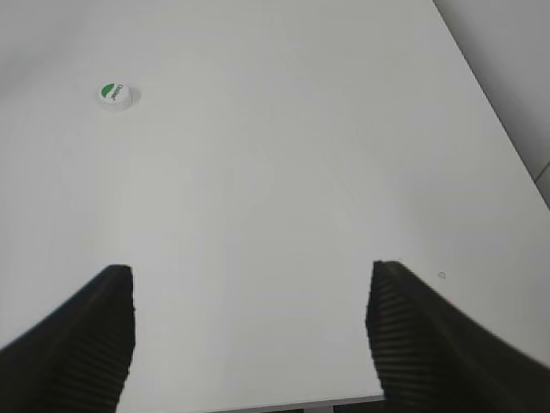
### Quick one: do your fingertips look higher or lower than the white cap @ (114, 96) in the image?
lower

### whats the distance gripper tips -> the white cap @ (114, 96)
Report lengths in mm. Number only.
353

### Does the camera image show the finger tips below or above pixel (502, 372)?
above

